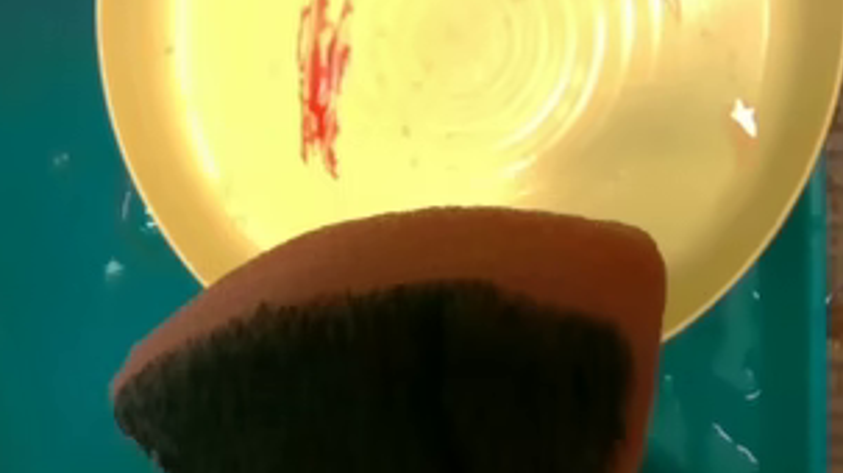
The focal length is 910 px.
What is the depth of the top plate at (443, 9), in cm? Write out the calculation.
Real size: about 18.4 cm
Edges: (104, 75), (838, 75)
Apparent size = 838 - 104 = 734 px
Distance from the camera = focal length * real size / apparent size = 910 * 18.4 / 734 = 22.8 cm
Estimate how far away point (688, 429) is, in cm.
24.7
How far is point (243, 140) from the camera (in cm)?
25.1
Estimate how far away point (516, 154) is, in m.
0.242
